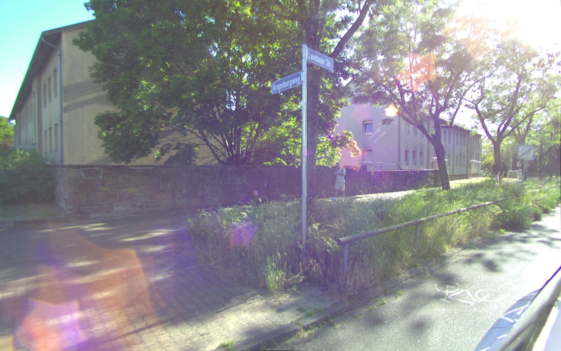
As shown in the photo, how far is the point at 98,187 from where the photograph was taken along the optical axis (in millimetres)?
7736

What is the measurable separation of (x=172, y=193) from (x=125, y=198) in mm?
1323

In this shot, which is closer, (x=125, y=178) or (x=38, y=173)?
(x=125, y=178)

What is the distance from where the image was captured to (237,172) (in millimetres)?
10600

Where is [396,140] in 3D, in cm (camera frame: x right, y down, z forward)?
(1073, -272, 2588)

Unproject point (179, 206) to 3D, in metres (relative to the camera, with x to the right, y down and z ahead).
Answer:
(-3.08, 1.06, 9.22)

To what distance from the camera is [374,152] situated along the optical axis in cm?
2736

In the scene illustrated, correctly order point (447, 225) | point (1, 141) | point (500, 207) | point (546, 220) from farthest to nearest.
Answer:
point (1, 141) > point (546, 220) > point (500, 207) > point (447, 225)

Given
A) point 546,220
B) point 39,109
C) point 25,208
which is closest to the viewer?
point 25,208

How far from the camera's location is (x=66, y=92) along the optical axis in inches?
537

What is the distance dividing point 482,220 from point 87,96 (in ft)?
55.1

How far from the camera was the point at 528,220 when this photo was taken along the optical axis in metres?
8.08

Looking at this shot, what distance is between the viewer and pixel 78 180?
7.44 m

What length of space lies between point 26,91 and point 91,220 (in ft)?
80.7

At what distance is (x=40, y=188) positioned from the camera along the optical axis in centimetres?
862

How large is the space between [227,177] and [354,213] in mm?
5681

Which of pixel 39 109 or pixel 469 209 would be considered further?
pixel 39 109

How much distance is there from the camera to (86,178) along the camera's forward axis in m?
7.57

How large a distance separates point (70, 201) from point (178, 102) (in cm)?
380

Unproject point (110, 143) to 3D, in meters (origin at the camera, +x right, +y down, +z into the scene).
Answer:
(-6.07, -1.02, 10.62)

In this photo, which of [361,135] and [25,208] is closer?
[25,208]

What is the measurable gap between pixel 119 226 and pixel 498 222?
10.1 m

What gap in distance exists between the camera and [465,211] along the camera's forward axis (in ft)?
23.3
